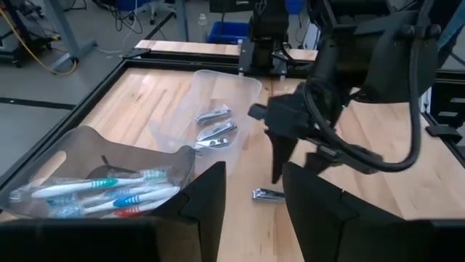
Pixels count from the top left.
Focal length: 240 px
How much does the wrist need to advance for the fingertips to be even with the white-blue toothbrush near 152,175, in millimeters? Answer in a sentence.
Counting only the direction the gripper points, the white-blue toothbrush near 152,175 is ahead of the jaw tips by 210 millimeters.
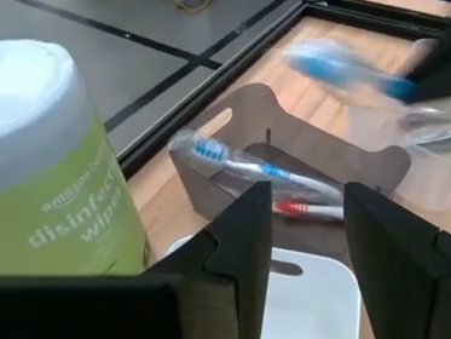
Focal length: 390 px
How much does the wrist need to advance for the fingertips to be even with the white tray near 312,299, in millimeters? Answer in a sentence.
Counting only the direction the gripper points, the white tray near 312,299 is ahead of the jaw tips by 145 millimeters.
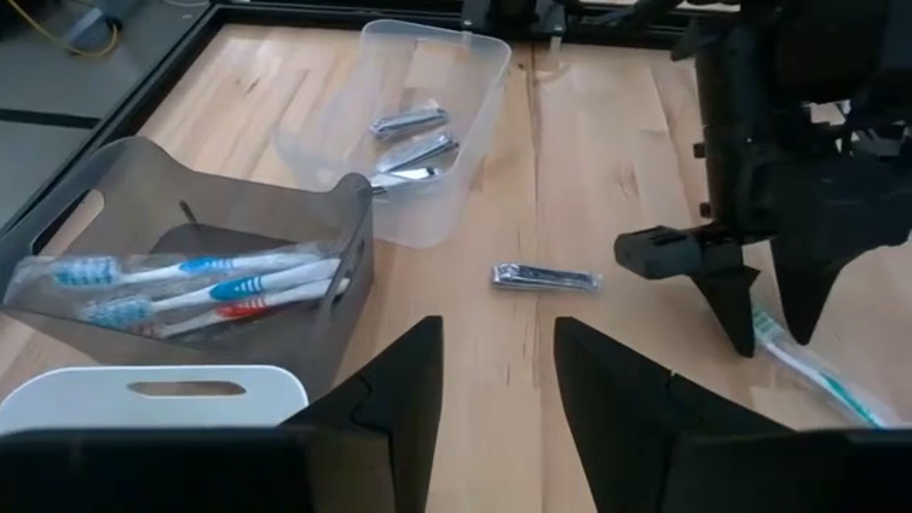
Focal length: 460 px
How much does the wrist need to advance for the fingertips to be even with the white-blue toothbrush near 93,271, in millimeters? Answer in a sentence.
Counting only the direction the gripper points, the white-blue toothbrush near 93,271 is ahead of the jaw tips by 150 millimeters.
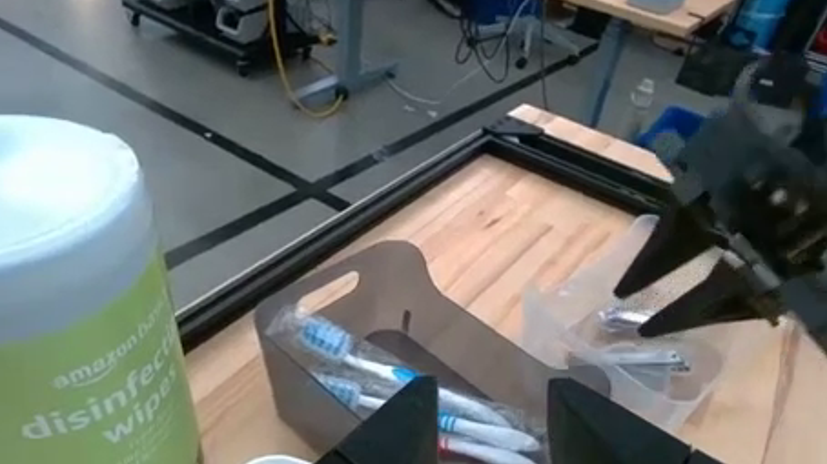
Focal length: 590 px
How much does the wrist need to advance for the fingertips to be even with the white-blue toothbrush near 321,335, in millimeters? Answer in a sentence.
Counting only the direction the gripper points, the white-blue toothbrush near 321,335 is ahead of the jaw tips by 240 millimeters.
